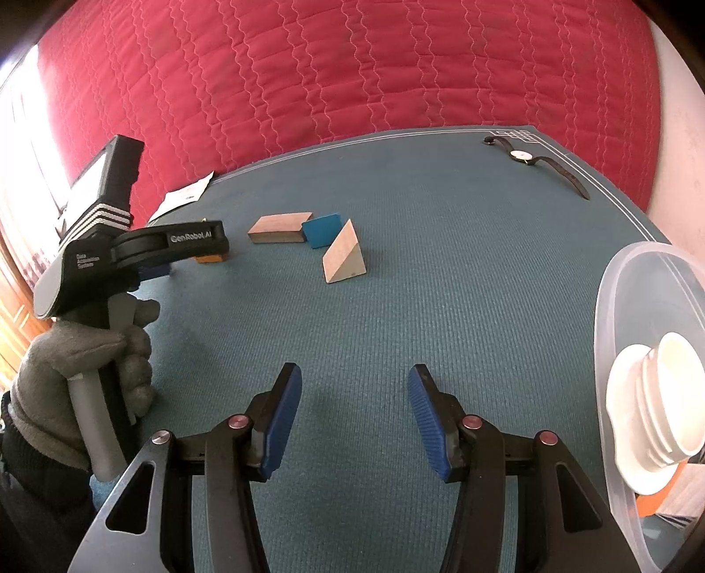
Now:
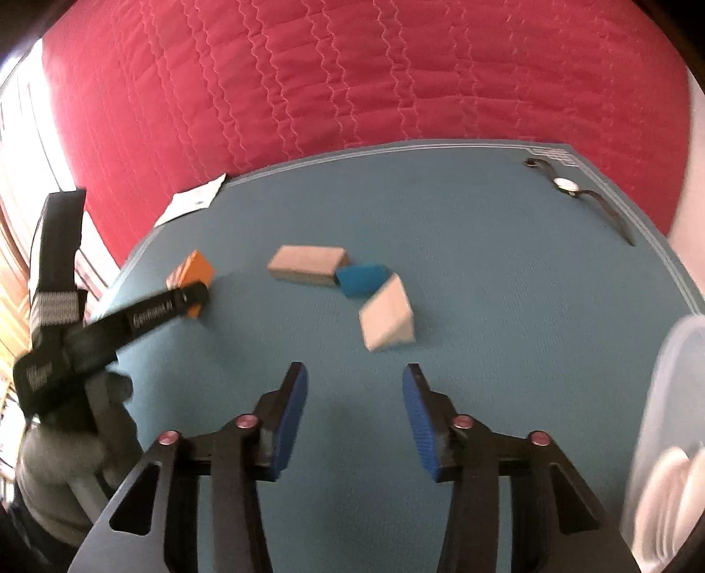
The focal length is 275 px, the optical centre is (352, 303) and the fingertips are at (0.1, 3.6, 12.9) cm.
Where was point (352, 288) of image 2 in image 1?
[316, 239]
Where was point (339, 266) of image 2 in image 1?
[305, 221]
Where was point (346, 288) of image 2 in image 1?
[312, 241]
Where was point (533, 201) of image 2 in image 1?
[491, 172]
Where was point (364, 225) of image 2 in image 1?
[332, 197]
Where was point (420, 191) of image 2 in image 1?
[384, 170]
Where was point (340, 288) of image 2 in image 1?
[308, 243]
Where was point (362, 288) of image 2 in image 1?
[324, 237]
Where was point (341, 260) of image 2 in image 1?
[308, 219]
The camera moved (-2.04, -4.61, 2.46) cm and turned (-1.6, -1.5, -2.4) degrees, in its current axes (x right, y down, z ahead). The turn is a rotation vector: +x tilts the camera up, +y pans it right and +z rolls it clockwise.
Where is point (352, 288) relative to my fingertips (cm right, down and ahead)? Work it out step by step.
Match in image 1: (316, 239)
Lens distortion: small
Corrected for the turn = (316, 239) rotated by (1.6, 1.5, 2.4) degrees = (326, 230)
Shift in y = 230 - 288 = -58 px
Pixels from centre = 230 - 303 = -73 px
Depth = (focal length · move down - pixels from centre · move ahead) / shift = (275 · (-4.61) - (-73) · 2.46) / (-58) = (-1267.75 - (-179.58)) / (-58) = -1088.17 / (-58) = 18.8 cm
Right of the camera = (x - centre x) · depth / focal length = (352 - 352) · 18.8 / 275 = 0.0 cm
Down from the camera = (y - centre y) · depth / focal length = (288 - 303) · 18.8 / 275 = -1.0 cm
Offset = (right, down, depth) - fingertips = (0.0, -1.0, 18.8) - (0.1, 3.6, 12.9) = (-0.1, -4.6, 5.9) cm
Would the fingertips close on that exact spot? no
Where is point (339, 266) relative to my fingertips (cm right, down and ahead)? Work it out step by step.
Match in image 1: (305, 221)
Lens distortion: small
Corrected for the turn = (305, 221) rotated by (1.6, 1.5, 2.4) degrees = (316, 211)
Shift in y = 211 - 266 = -55 px
Pixels from centre = 211 - 303 = -92 px
Depth = (focal length · move down - pixels from centre · move ahead) / shift = (275 · (-4.61) - (-92) · 2.46) / (-55) = (-1267.75 - (-226.32)) / (-55) = -1041.43 / (-55) = 18.9 cm
Right of the camera = (x - centre x) · depth / focal length = (339 - 352) · 18.9 / 275 = -0.9 cm
Down from the camera = (y - centre y) · depth / focal length = (266 - 303) · 18.9 / 275 = -2.5 cm
Offset = (right, down, depth) - fingertips = (-0.9, -2.5, 18.9) - (0.1, 3.6, 12.9) = (-1.0, -6.1, 6.0) cm
Would the fingertips close on that exact spot? no
